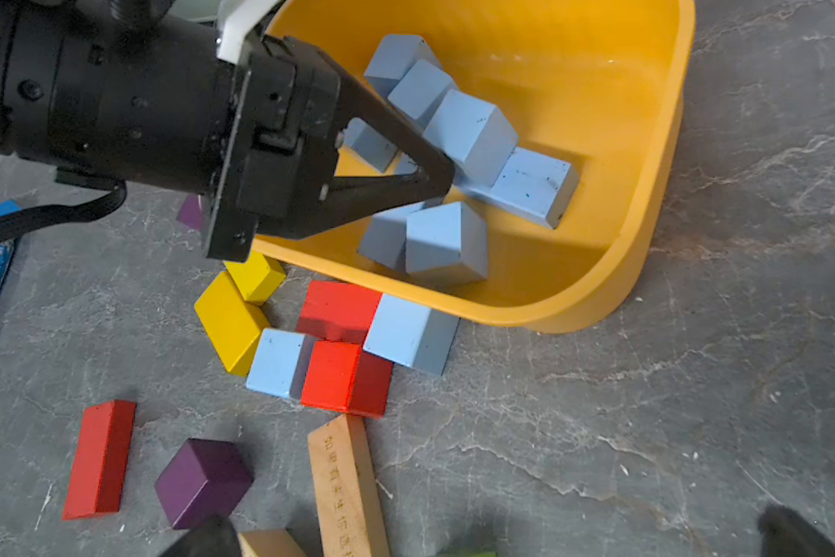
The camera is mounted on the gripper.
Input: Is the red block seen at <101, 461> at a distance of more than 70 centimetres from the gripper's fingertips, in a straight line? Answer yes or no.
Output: no
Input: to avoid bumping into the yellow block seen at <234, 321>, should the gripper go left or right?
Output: right
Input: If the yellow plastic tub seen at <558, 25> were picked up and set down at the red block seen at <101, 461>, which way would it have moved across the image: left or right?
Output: left
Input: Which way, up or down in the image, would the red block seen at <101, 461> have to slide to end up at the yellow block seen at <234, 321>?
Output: up
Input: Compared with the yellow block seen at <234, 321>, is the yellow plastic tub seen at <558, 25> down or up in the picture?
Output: up
